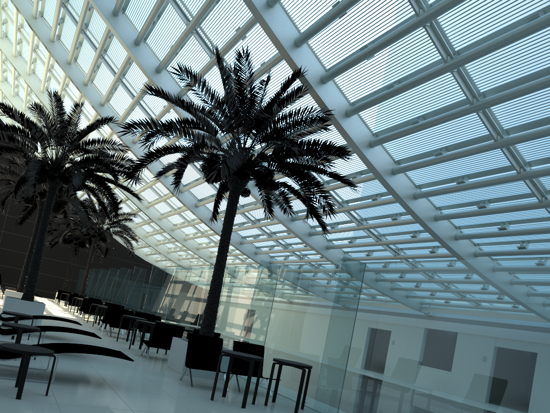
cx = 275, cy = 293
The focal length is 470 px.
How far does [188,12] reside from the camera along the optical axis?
12.3m

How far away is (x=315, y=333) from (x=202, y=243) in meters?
20.8

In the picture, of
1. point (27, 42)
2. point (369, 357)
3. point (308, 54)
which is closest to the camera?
point (369, 357)

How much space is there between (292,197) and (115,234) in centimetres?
1509

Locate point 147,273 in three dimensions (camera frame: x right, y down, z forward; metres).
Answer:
(-5.42, -0.84, 19.90)

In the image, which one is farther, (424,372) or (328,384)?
(328,384)

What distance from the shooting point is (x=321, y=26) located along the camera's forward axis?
374 inches

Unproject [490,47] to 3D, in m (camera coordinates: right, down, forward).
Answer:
(3.57, -4.08, 7.78)

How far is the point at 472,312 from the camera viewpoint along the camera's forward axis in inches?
233

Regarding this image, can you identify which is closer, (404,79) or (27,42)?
(404,79)

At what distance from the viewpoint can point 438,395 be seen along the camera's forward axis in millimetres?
6095

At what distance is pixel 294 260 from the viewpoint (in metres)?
22.1

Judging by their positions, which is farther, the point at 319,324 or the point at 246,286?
the point at 246,286

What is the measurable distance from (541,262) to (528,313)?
600 millimetres

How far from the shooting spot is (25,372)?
16.5ft

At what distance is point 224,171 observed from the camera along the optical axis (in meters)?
8.44

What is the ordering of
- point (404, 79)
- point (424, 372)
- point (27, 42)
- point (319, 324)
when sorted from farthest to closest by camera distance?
point (27, 42)
point (404, 79)
point (319, 324)
point (424, 372)

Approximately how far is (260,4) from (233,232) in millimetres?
12894

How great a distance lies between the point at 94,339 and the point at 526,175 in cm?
1120

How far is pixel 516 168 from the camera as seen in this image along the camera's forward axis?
968cm

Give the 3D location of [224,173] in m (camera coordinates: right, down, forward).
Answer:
(-0.91, -2.16, 8.43)

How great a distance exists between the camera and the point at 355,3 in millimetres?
8669

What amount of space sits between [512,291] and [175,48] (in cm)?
1180
